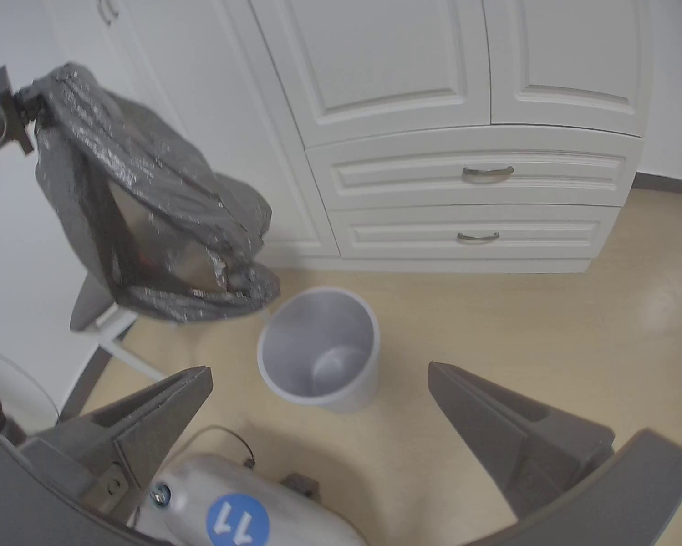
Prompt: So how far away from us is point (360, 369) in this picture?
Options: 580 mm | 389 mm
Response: 580 mm

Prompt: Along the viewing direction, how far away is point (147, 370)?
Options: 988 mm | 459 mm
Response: 459 mm

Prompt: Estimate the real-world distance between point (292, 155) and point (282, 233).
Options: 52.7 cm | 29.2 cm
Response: 29.2 cm

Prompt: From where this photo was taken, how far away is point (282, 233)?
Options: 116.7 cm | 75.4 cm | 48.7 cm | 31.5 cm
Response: 75.4 cm

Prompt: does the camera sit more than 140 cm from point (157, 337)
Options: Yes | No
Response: No

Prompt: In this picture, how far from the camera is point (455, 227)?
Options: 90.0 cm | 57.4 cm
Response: 57.4 cm

